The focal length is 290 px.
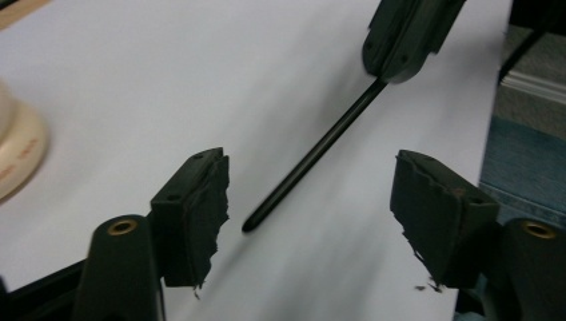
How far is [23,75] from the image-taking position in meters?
0.282

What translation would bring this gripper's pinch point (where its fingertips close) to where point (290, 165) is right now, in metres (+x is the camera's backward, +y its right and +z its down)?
(-0.094, -0.004, -0.003)

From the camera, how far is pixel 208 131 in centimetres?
22.8

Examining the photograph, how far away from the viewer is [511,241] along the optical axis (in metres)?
0.063

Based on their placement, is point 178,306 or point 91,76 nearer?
point 178,306

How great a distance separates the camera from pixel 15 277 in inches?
6.82

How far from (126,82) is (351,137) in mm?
210

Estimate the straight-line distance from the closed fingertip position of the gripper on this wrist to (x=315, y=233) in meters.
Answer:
0.077

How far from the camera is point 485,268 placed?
7.1 cm

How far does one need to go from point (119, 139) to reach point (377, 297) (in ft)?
0.704

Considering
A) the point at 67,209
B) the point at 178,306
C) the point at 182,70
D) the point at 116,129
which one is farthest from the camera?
the point at 182,70

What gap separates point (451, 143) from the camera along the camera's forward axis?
0.686 ft

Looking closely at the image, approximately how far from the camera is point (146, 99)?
0.252m

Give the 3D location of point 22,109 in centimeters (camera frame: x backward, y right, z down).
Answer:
(-21.0, -19.1, -3.7)

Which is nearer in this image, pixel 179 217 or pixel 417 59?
pixel 179 217

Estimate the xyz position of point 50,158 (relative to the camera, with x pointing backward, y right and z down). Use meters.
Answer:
(-0.222, -0.180, -0.001)

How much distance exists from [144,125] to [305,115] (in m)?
0.131

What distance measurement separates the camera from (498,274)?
0.065 metres

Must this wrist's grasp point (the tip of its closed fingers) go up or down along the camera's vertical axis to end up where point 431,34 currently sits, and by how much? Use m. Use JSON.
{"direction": "up", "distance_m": 0.059}

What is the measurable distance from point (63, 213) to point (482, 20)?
0.405m

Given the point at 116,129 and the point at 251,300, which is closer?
the point at 251,300

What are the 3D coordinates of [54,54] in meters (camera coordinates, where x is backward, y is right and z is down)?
(-0.298, -0.237, -0.110)

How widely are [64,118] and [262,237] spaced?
0.204 metres

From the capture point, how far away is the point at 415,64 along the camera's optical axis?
126mm

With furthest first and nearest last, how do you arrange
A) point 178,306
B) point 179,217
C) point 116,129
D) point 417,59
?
point 116,129 > point 178,306 > point 417,59 > point 179,217

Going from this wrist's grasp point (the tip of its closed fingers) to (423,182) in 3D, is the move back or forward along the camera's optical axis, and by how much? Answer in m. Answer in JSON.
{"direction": "back", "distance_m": 0.028}
